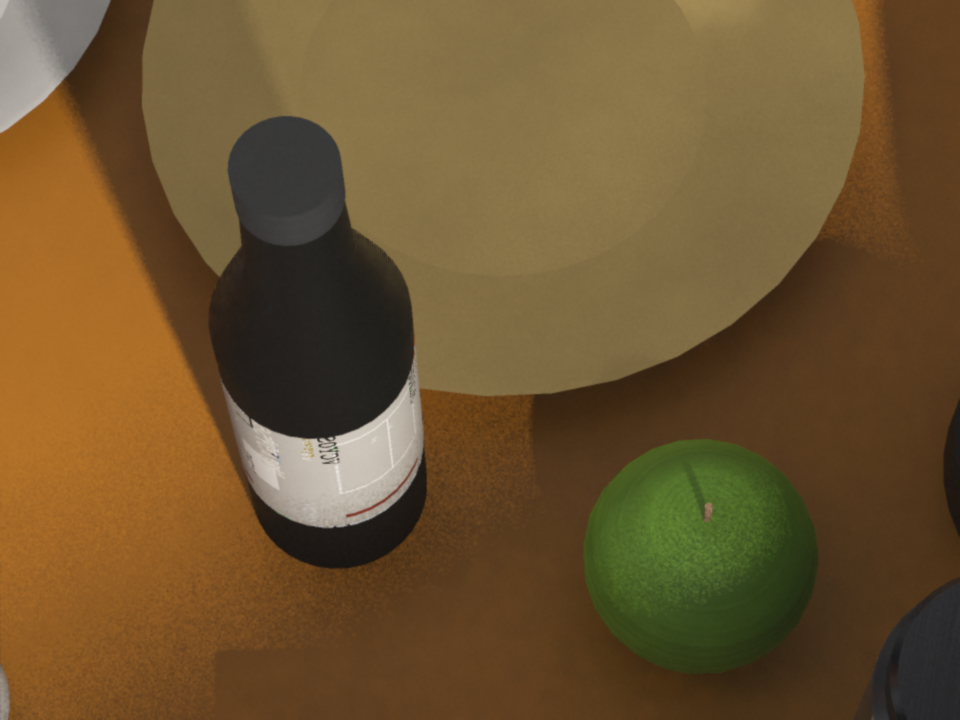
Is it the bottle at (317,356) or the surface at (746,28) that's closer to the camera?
bottle at (317,356)
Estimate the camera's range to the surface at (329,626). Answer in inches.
35.5
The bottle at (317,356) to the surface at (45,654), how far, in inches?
7.5
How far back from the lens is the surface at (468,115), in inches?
38.4
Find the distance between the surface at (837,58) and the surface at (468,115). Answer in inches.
5.2
